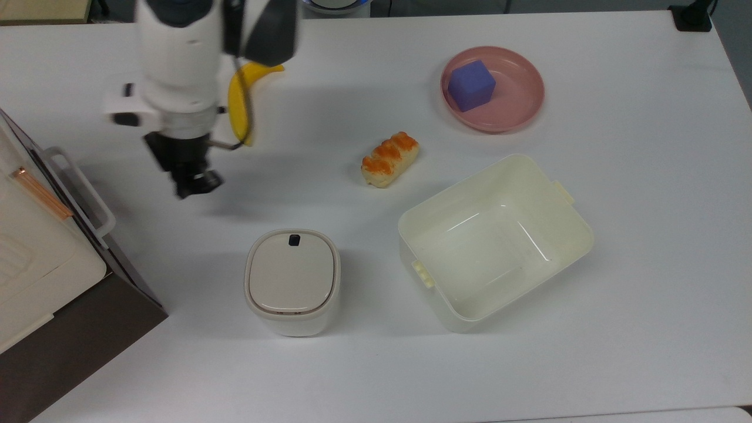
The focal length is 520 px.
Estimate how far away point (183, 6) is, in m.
0.510
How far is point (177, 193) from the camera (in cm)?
79.1
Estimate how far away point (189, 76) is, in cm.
55.2
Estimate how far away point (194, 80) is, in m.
0.561
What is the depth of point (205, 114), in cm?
61.7
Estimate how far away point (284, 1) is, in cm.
60.1
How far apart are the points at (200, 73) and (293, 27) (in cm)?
12.7
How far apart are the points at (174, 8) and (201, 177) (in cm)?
26.6
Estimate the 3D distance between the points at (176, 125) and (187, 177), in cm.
14.7
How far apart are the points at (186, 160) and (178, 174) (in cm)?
5.9
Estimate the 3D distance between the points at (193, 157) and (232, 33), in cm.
17.2
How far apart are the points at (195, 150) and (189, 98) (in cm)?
10.2
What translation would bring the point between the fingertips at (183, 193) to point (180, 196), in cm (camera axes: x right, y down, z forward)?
0.1, 0.5, -1.4
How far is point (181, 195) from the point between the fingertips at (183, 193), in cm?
1.6
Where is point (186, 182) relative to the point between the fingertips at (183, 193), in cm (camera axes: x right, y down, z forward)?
2.2, -1.5, -4.7
